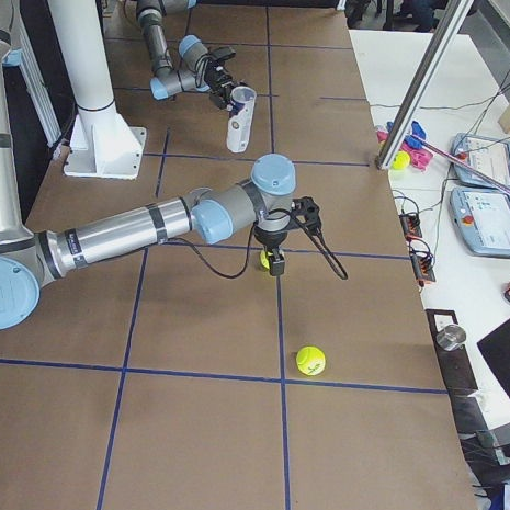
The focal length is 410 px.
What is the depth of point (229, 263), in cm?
120.7
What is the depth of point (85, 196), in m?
1.359
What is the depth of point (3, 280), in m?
0.579
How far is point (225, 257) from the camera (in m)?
1.223
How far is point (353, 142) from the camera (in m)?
1.525
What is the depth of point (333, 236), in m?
1.277
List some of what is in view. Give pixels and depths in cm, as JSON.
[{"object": "small metal cup", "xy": [449, 337], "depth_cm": 108.0}, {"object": "aluminium frame post", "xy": [403, 123], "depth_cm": 128.2}, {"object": "blue cloth", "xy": [418, 132], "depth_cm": 170.0}, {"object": "pink cloth", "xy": [421, 158], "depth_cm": 160.2}]
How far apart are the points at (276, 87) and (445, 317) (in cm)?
113.1
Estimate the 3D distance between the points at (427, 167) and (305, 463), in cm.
124.8
